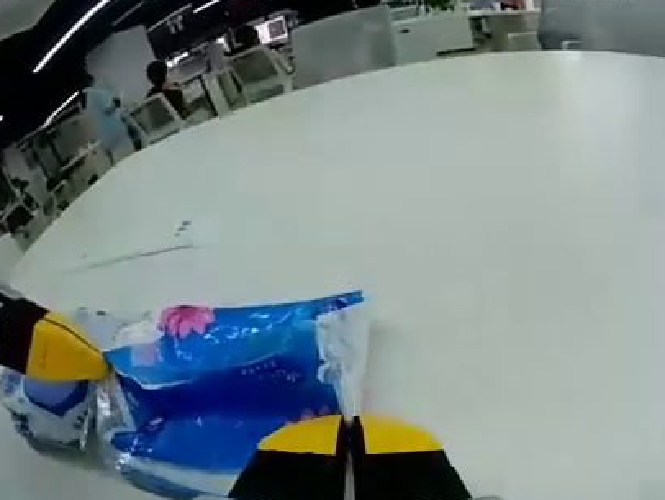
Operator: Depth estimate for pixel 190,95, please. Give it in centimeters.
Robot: About 304.6 centimeters from the camera.
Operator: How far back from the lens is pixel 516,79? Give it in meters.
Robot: It's roughly 0.433 meters from the lens.
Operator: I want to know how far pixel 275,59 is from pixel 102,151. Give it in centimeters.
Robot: Best guess: 302.2 centimeters.
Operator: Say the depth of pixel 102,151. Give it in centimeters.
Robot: Maybe 373.3 centimeters.
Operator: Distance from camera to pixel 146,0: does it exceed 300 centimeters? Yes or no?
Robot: Yes.
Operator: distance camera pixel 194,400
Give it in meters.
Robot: Pixel 194,400 sits about 0.137 meters away.
